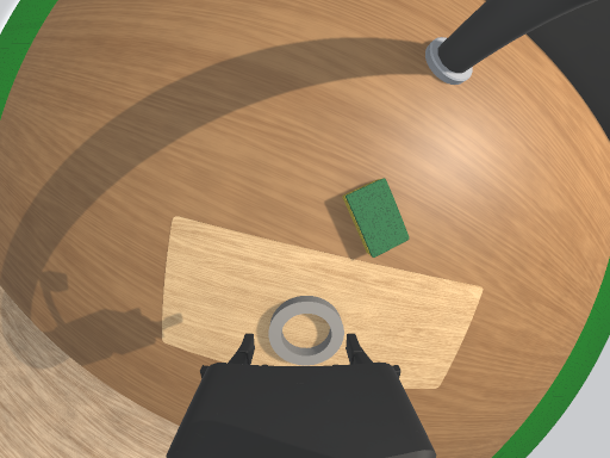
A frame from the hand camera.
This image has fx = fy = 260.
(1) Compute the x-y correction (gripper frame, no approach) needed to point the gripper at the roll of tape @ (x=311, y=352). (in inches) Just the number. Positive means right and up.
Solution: (+0.7, -5.9)
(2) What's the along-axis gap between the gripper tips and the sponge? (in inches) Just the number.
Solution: 7.4
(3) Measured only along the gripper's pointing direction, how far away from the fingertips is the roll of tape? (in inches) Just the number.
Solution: 7.7
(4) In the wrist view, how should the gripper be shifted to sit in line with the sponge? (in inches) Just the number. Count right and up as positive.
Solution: (+4.1, +2.5)
